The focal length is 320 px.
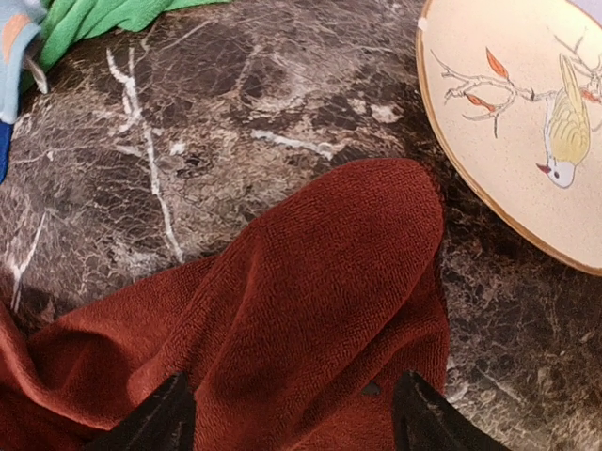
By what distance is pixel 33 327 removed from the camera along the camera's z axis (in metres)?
0.148

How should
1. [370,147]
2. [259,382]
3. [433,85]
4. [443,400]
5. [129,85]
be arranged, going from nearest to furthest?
1. [443,400]
2. [259,382]
3. [433,85]
4. [370,147]
5. [129,85]

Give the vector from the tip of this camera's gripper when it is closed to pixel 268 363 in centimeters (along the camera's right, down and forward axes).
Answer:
(-0.9, -0.3, 1.5)

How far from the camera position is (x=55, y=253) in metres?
0.155

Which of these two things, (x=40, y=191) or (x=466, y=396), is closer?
(x=466, y=396)

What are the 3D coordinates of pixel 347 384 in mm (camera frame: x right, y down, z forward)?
(22, 62, 115)

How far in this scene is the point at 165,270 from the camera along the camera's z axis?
5.81 inches

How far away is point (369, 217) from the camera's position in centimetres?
12.4

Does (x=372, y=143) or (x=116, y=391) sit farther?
(x=372, y=143)

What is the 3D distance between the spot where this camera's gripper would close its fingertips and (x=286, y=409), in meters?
0.022

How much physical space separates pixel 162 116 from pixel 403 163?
0.427 feet

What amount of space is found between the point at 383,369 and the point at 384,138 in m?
0.107

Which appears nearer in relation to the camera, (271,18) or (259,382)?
(259,382)

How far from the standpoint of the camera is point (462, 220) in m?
0.140

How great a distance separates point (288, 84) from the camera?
0.528ft

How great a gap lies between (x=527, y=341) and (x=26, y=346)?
0.258 metres

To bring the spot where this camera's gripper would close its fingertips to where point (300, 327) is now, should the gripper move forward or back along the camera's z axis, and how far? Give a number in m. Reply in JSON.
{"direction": "forward", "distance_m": 0.019}

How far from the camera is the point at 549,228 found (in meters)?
0.115

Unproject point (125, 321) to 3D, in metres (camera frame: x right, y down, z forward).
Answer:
(-0.076, 0.044, 0.130)

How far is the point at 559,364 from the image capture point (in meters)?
0.120

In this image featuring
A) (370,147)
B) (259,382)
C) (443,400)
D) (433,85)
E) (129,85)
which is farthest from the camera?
(129,85)

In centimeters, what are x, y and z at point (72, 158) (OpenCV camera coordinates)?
(-13.7, -4.2, 16.6)

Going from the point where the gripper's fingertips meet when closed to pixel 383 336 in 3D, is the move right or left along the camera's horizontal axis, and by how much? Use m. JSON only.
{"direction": "right", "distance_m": 0.036}

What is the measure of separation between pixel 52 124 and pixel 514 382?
321mm

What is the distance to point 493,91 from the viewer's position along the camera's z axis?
0.458 ft

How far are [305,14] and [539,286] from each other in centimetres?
20.5
